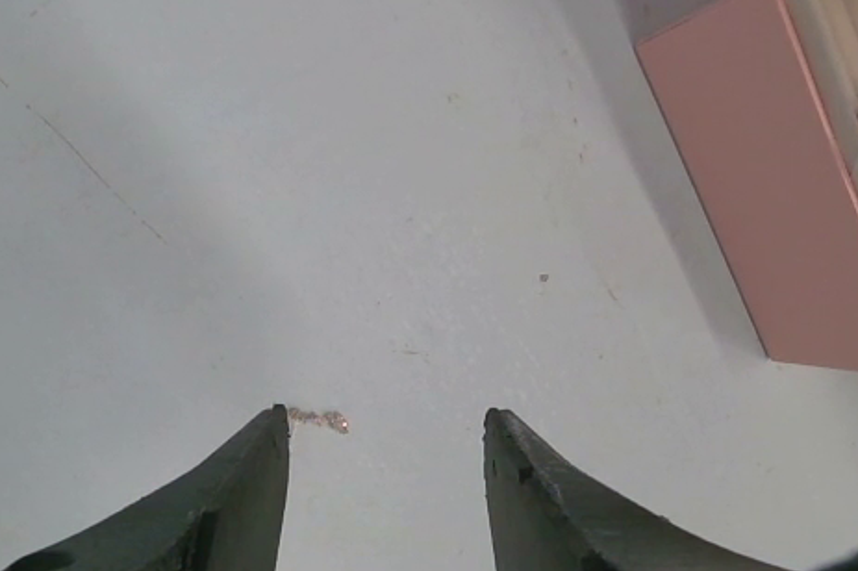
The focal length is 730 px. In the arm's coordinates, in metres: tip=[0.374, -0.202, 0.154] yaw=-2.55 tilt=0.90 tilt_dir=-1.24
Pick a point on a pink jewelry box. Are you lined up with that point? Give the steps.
Pink jewelry box: pixel (816, 93)
Spot straight below the gripper: (275, 377)
Offset right in the image ≈ 0.190 m
Offset up in the image ≈ 0.105 m
Image right, in the arm's axes = (cos(yaw), sin(yaw)) = (cos(-2.55), sin(-2.55)) = (-0.830, -0.558)
Image up, in the arm's axes = (-sin(yaw), cos(yaw)) = (0.558, -0.830)
Move = offset right · image right + offset up · image up = 0.190 · (-0.830, -0.558) + 0.105 · (0.558, -0.830) = (-0.099, -0.193) m
Goal = tip + move = (0.374, -0.202) + (-0.099, -0.193) = (0.275, -0.395) m
Distance to move = √((-0.099)² + (-0.193)²) = 0.217 m
Lined up (within 0.02 m)? 0.217 ≥ 0.02, so no
